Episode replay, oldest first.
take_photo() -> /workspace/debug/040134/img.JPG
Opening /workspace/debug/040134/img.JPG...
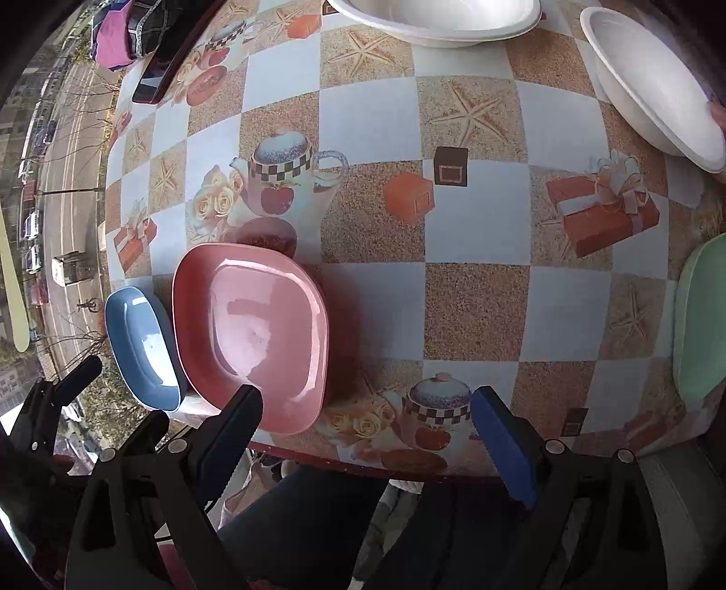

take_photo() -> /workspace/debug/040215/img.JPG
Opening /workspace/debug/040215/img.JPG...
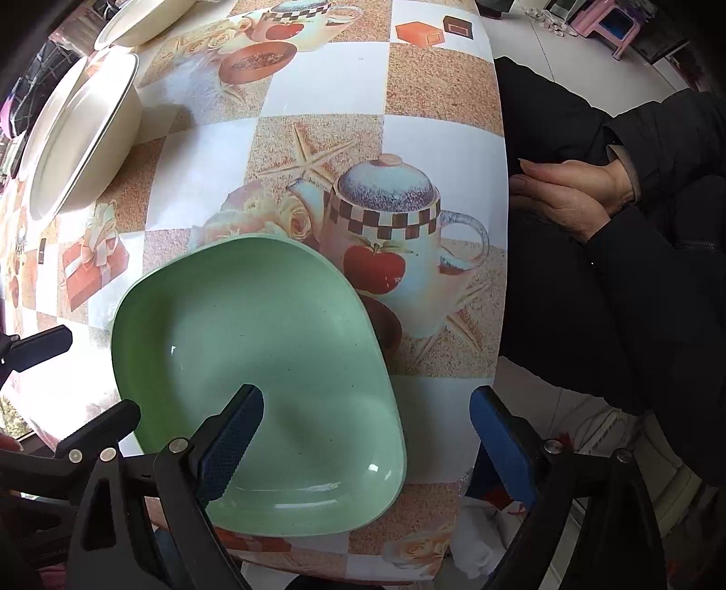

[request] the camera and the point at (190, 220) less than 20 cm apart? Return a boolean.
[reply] true
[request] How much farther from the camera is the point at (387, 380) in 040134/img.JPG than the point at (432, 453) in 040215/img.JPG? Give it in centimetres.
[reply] 4.8 cm
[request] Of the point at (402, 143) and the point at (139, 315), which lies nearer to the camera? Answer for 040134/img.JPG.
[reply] the point at (402, 143)
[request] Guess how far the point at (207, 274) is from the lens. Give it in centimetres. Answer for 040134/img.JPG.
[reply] about 19.9 cm
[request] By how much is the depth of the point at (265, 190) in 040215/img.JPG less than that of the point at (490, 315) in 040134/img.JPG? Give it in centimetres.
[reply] 3.1 cm
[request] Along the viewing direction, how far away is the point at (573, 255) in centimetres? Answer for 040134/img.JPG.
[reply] about 13.7 cm
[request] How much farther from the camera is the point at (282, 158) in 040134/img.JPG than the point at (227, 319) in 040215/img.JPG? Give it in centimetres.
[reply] 3.6 cm
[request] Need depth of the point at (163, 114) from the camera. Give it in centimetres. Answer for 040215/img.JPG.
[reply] about 12.3 cm
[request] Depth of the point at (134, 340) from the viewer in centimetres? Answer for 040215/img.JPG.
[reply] about 11.8 cm
